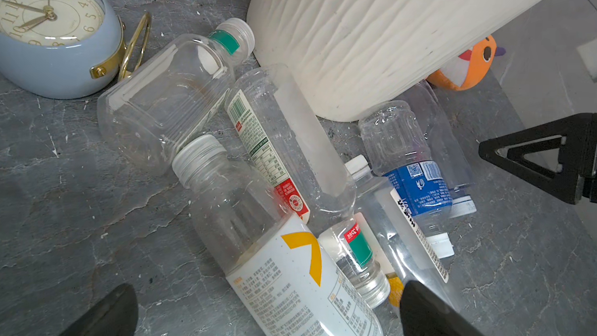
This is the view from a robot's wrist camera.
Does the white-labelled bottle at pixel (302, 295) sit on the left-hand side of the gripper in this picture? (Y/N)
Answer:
N.
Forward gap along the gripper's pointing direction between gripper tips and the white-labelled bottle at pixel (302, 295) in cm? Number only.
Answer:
4.9
